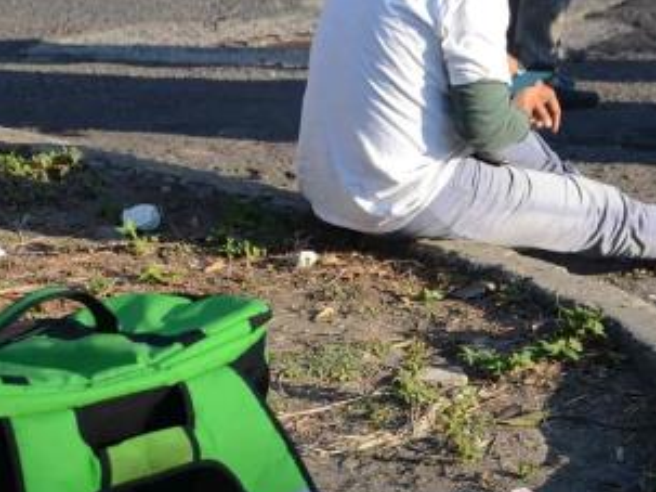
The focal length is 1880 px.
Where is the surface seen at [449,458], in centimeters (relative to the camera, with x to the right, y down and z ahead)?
(27, 47, 412)

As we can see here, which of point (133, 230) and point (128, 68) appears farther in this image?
point (128, 68)

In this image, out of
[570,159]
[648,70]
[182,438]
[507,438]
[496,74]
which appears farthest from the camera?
[648,70]

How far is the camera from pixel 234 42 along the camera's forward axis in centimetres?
912

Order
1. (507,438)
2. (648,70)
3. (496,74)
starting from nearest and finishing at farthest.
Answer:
(507,438) → (496,74) → (648,70)

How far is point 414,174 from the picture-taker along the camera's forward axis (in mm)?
5308

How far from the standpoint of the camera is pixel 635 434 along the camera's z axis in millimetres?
4255

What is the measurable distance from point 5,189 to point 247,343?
3.13 meters

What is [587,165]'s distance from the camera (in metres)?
6.68

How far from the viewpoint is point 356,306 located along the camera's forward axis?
5097 millimetres

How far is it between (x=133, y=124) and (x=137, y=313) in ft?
14.1

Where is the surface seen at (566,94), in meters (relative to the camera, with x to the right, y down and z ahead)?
(0.95, -0.60, 7.45)

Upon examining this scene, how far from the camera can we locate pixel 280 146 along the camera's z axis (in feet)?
23.2

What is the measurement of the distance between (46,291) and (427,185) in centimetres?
231

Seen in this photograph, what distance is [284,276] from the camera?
5341 mm

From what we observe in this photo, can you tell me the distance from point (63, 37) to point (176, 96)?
5.45ft

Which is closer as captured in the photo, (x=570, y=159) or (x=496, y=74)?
(x=496, y=74)

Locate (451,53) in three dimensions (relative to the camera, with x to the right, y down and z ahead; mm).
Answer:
(339, -529, 5159)

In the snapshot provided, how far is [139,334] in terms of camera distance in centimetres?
316

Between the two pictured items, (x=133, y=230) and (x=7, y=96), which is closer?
(x=133, y=230)

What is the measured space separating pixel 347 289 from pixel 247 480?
218cm

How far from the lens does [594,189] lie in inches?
214

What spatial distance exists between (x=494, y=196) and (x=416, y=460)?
1.41m
